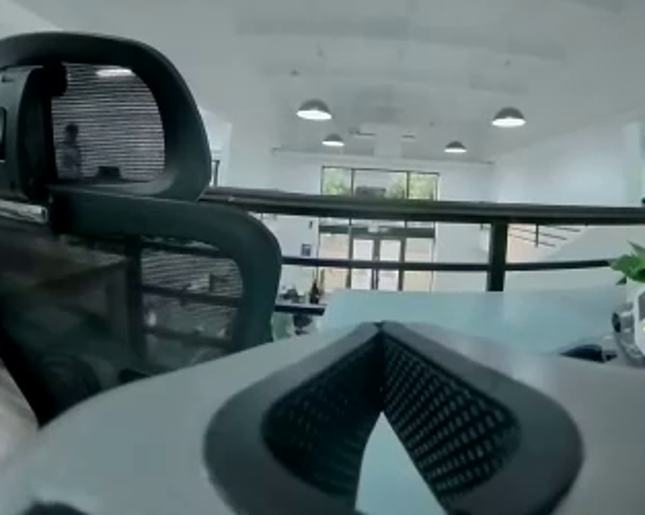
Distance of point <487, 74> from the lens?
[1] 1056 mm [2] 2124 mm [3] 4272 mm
3

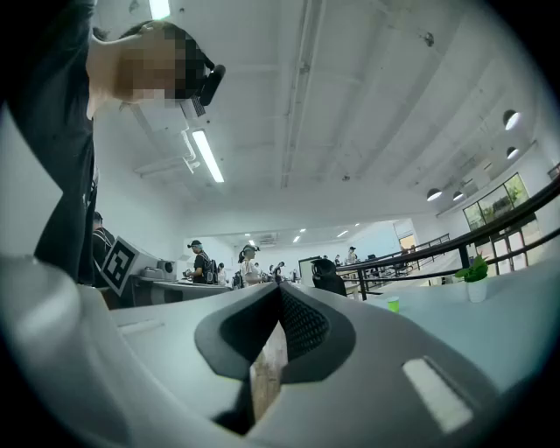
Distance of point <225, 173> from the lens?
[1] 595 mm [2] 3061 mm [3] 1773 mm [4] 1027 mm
2

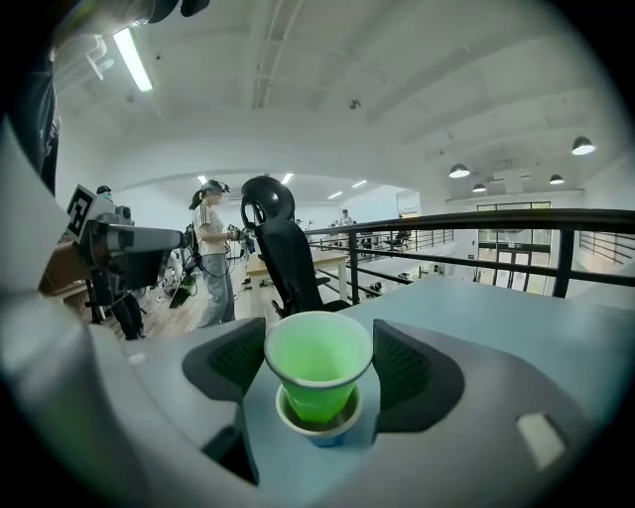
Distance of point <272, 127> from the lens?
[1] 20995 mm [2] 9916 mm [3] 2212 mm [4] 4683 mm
3

